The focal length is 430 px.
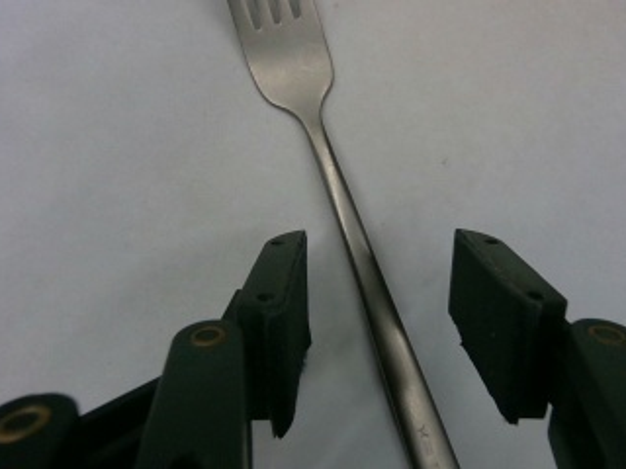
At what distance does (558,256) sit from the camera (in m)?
0.12

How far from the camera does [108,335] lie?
0.389 ft

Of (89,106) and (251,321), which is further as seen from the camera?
(89,106)

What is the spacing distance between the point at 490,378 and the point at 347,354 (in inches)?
1.82

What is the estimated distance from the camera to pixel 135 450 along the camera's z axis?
0.203ft

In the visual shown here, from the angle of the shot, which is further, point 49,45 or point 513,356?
point 49,45

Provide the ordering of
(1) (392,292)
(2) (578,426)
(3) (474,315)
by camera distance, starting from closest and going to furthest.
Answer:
(2) (578,426)
(3) (474,315)
(1) (392,292)

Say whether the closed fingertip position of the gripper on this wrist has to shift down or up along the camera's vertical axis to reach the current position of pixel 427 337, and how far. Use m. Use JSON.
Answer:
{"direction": "down", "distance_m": 0.022}

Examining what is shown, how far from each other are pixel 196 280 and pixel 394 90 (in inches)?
3.10

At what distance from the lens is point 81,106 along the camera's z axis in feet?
0.40

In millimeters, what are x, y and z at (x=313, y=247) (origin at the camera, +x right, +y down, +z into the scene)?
(1, 4, 121)

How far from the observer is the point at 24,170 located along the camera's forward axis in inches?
4.78

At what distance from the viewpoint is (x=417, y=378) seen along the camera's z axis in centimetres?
11.9

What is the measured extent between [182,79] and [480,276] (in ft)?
0.32

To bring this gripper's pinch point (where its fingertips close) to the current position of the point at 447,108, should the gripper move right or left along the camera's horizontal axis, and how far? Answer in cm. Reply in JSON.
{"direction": "right", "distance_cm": 2.2}

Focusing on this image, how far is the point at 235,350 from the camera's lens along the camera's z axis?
2.52 inches

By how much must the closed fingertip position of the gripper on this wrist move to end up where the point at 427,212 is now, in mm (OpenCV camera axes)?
(15, -14, 10)

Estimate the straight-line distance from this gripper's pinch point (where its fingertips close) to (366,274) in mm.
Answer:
8

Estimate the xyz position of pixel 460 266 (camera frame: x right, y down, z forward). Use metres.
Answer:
(0.033, 0.007, 0.092)

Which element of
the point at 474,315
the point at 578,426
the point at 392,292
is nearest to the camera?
the point at 578,426

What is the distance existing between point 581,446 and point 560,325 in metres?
0.02

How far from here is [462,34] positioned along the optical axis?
0.412ft

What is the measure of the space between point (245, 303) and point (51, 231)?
7.8 centimetres

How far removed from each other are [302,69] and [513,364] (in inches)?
3.75

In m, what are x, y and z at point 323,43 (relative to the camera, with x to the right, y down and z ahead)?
(0.003, -0.056, 0.124)

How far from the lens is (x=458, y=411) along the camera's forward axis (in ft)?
0.39

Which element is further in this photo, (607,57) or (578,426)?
(607,57)
